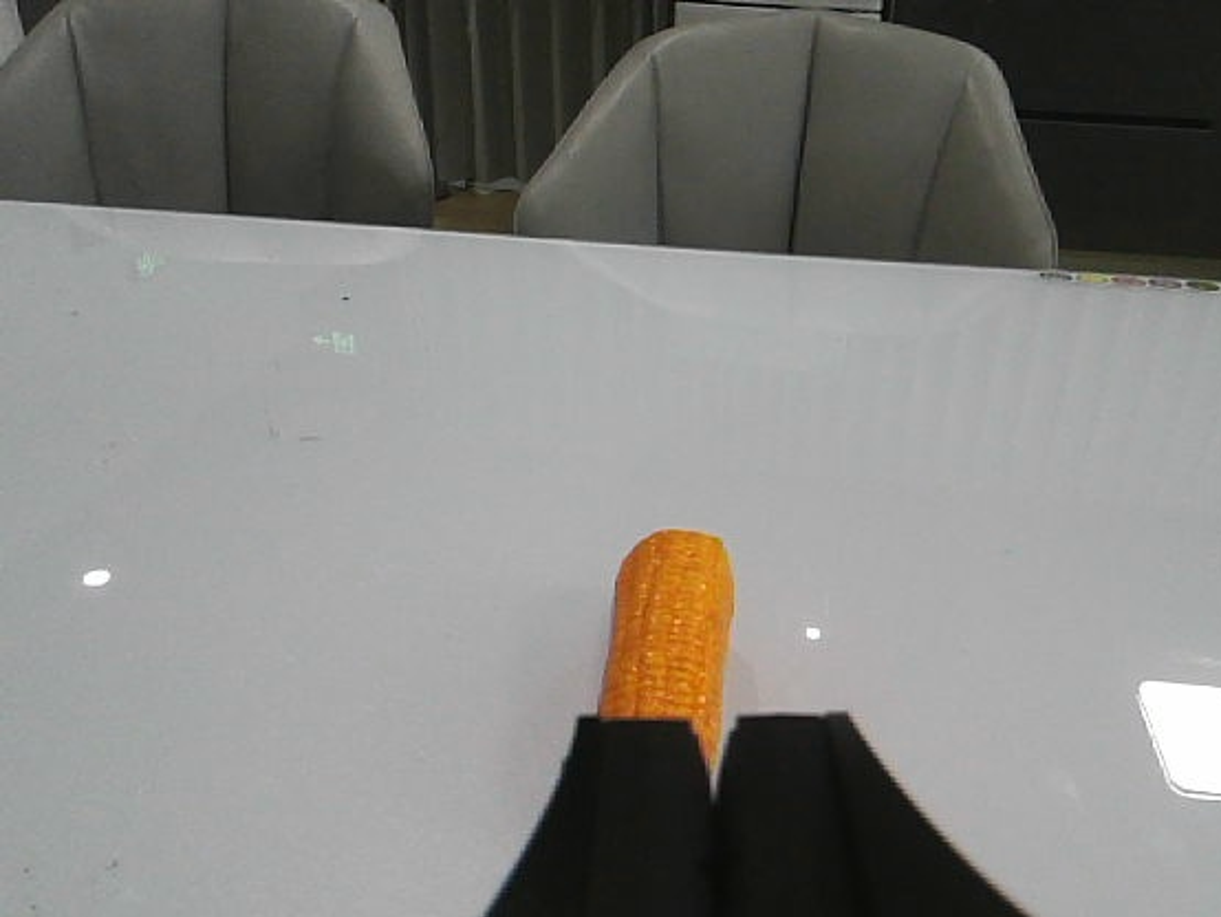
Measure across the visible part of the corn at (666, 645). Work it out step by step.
Real size ≈ 3.9 cm
Endpoints: (612, 639), (730, 653)
Size in the image = √((730 − 612)² + (653 − 639)²) = 119 px
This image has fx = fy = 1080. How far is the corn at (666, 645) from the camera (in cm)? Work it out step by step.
Distance = focal length × real size ÷ size in the image = 1080 × 3.9 ÷ 119 = 35.4 cm
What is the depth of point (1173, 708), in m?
0.40
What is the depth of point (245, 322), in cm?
69.6
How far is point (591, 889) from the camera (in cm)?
8.8
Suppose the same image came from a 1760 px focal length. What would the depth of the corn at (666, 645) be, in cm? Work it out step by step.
Distance = focal length × real size ÷ size in the image = 1760 × 3.9 ÷ 119 = 57.7 cm
